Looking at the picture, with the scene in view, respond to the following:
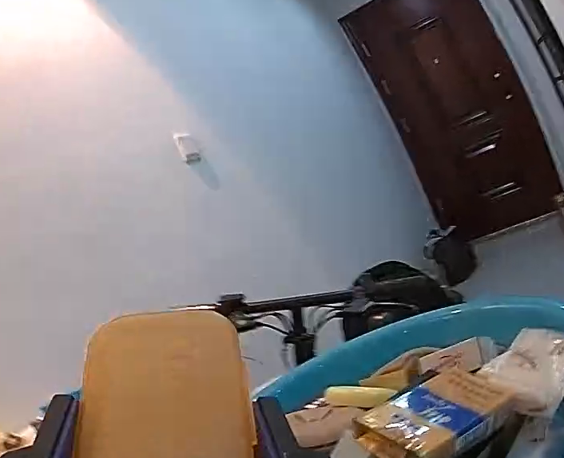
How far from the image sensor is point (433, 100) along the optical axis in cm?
389.2

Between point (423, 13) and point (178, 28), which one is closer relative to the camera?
point (178, 28)

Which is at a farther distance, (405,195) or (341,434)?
(405,195)

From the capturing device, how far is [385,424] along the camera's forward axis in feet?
0.797

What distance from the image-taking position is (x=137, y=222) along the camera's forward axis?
4.081 ft

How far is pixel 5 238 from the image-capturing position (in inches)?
35.60

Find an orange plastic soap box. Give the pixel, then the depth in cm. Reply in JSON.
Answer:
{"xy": [165, 424], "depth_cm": 10.2}

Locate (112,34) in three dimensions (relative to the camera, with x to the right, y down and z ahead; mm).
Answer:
(-514, -645, 1443)

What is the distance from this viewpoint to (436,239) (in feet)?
10.728

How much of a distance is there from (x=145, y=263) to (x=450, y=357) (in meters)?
1.002

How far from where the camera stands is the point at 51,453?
81 millimetres

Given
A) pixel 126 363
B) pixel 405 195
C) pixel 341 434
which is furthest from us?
pixel 405 195

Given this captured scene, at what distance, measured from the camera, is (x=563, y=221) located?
3002 millimetres

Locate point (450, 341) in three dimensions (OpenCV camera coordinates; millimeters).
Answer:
(168, 103, 451)

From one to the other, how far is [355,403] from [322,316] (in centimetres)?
55.8

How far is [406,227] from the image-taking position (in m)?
3.310

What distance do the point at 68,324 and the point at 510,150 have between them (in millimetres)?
3703

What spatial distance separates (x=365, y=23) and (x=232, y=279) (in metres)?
3.259
